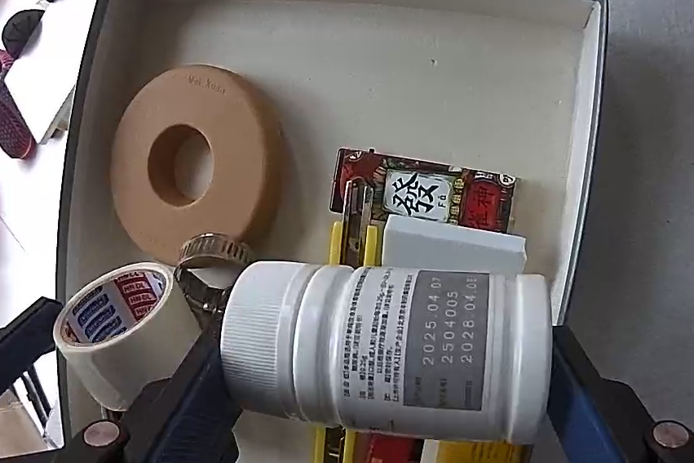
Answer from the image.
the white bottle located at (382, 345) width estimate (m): 0.037
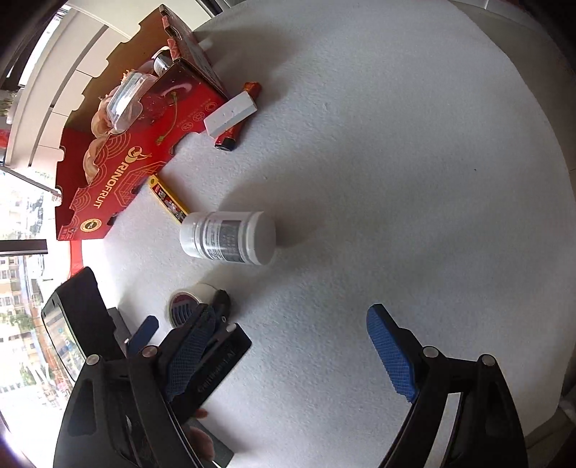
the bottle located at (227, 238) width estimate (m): 0.037
